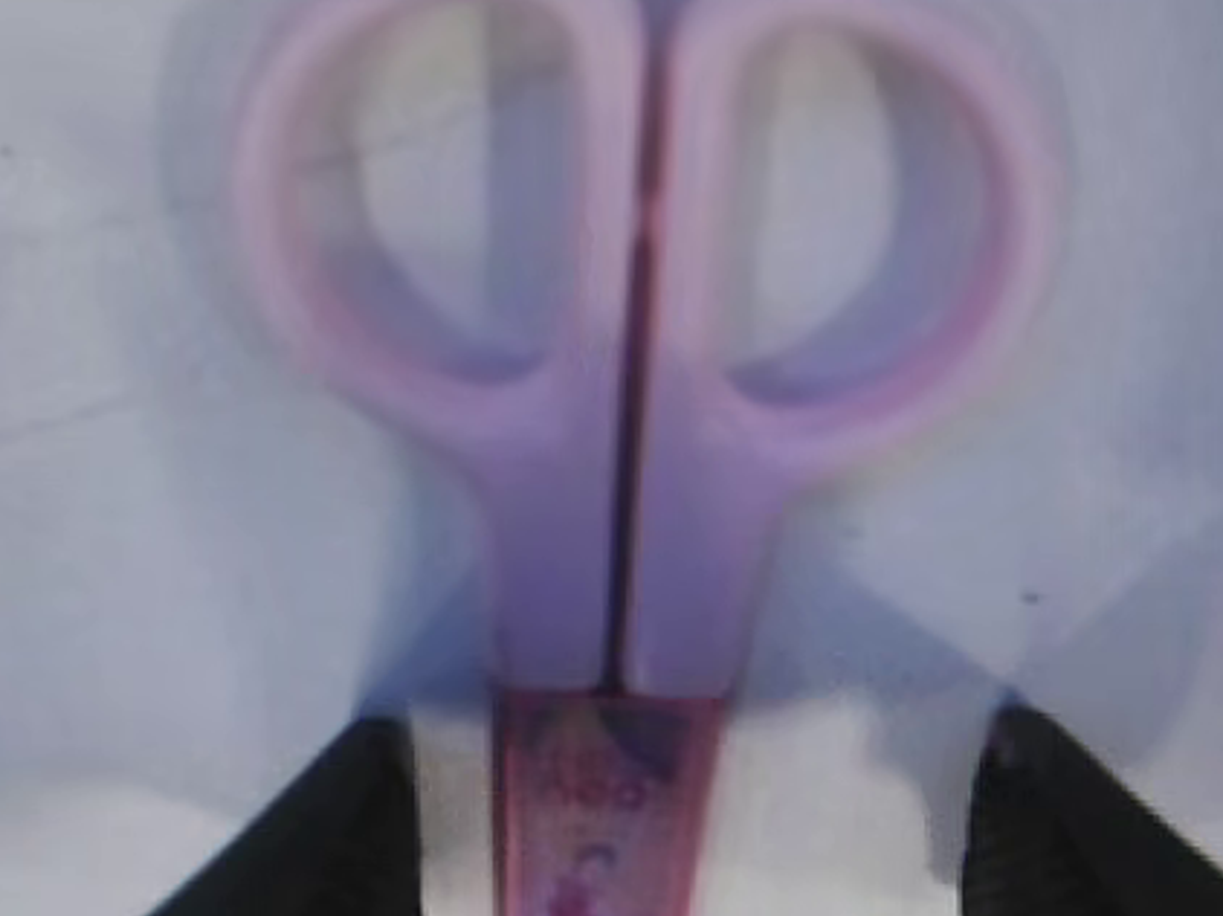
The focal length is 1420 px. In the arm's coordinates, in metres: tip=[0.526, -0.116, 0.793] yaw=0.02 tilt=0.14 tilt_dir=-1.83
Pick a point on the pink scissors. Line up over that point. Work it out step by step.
Pink scissors: at (630, 543)
Where the gripper would land: (682, 757)
Error right in the picture ≈ -0.003 m
Error up in the picture ≈ 0.025 m
Picture right, in the arm's axes = (cos(yaw), sin(yaw)) = (cos(0.02), sin(0.02)) = (1.000, 0.020)
Picture up, in the arm's axes = (-sin(yaw), cos(yaw)) = (-0.020, 1.000)
Move = error right × picture right + error up × picture up = -0.003 × (1.000, 0.020) + 0.025 × (-0.020, 1.000) = (-0.004, 0.025) m
Goal = tip + move = (0.526, -0.116) + (-0.004, 0.025) = (0.522, -0.091) m
Distance to move = √((-0.004)² + 0.025²) = 0.025 m
Lined up to begin with (within 0.02 m)? 0.025 ≥ 0.02, so no
